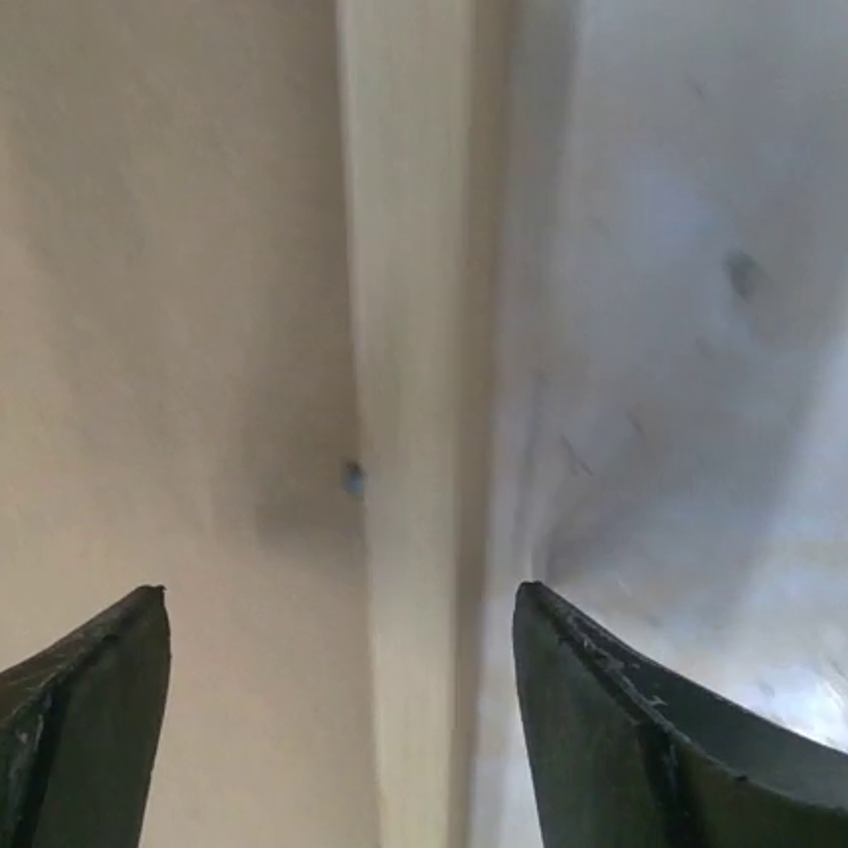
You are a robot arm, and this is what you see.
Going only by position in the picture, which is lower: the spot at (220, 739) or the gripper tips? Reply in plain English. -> In the picture, the spot at (220, 739) appears lower than the gripper tips.
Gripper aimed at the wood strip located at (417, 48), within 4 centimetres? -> no
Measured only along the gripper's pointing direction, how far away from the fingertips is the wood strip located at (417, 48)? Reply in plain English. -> The wood strip located at (417, 48) is 2.9 centimetres ahead.
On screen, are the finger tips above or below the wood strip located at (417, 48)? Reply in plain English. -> The finger tips appear below the wood strip located at (417, 48) in the picture.
